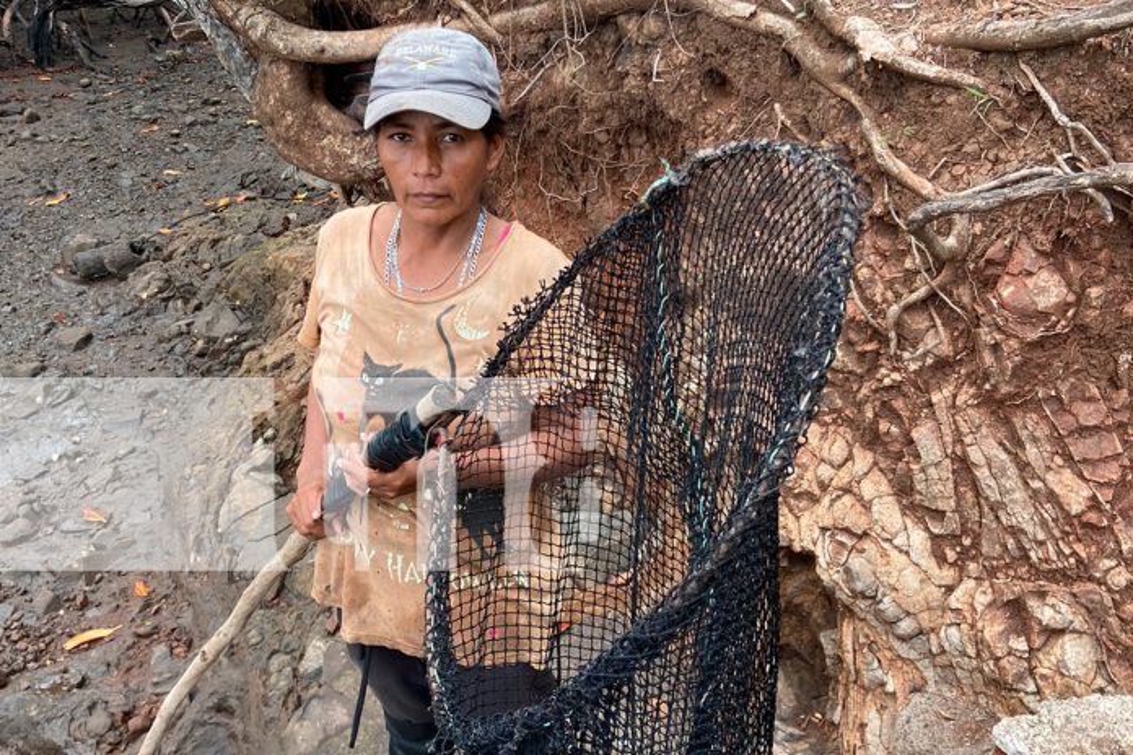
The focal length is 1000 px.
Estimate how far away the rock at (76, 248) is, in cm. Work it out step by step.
Endpoints: (62, 265), (98, 237)
True span ≈ 29.7 cm
Apparent span = √((98 - 62)² + (265 - 237)²) = 46 px
Depth = focal length × true span / apparent span = 1000 × 29.7 / 46 = 645.7 cm
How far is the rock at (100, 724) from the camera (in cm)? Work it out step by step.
Endpoints: (110, 711), (87, 735)
True span ≈ 11.7 cm
Apparent span = √((110 - 87)² + (735 - 711)²) = 33 px
Depth = focal length × true span / apparent span = 1000 × 11.7 / 33 = 354.5 cm
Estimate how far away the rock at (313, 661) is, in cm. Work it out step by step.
Endpoints: (323, 637), (304, 680)
True span ≈ 14.6 cm
Apparent span = √((323 - 304)² + (680 - 637)²) = 47 px
Depth = focal length × true span / apparent span = 1000 × 14.6 / 47 = 310.6 cm
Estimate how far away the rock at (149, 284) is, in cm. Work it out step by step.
Endpoints: (128, 292), (169, 271)
True span ≈ 27.1 cm
Apparent span = √((169 - 128)² + (292 - 271)²) = 46 px
Depth = focal length × true span / apparent span = 1000 × 27.1 / 46 = 589.1 cm
